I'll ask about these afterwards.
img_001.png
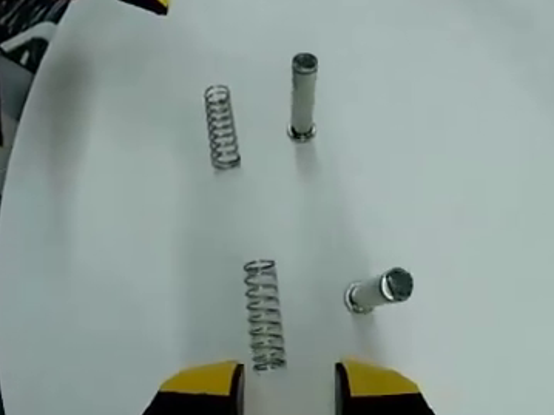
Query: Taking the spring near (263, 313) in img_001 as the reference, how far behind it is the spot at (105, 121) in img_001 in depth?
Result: The spot at (105, 121) in img_001 sits 4.6 centimeters further back.
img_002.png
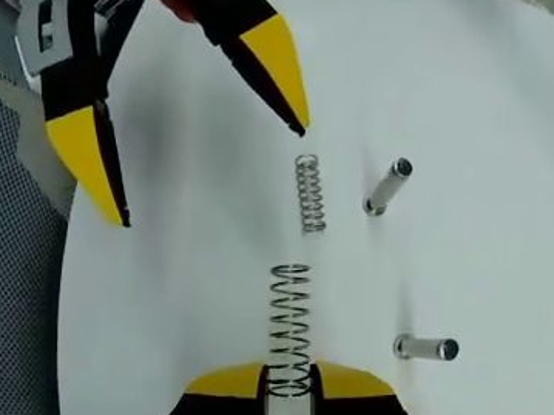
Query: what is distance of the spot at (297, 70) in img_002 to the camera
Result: Looks like 12.1 centimeters.
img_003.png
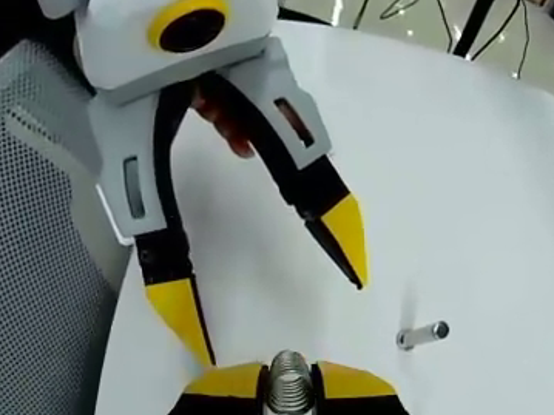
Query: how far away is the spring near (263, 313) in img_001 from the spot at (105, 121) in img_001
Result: Around 16.3 centimeters, point to point.
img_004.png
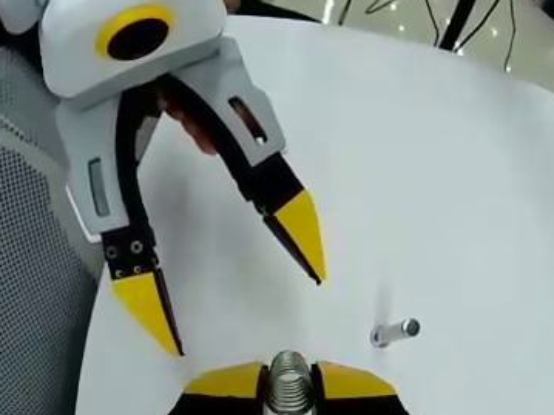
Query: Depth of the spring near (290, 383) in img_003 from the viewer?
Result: Maybe 10.1 centimeters.
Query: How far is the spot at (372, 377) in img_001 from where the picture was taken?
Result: I'd say 8.8 centimeters.
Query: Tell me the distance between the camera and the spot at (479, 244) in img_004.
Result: Somewhere near 26.5 centimeters.
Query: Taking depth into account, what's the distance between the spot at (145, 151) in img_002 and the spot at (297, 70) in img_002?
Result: Just about 15.7 centimeters.
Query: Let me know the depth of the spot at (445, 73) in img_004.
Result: I'd say 38.6 centimeters.
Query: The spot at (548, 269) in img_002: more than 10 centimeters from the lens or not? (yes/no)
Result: yes
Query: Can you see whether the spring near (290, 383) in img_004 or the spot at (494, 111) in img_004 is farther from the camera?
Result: The spot at (494, 111) in img_004, by depth.
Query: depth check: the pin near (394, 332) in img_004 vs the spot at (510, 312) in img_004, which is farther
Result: The spot at (510, 312) in img_004 is further away.
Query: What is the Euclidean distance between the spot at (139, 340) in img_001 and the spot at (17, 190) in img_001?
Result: roughly 14.8 centimeters
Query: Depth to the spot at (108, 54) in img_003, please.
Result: I'd estimate 8.4 centimeters.
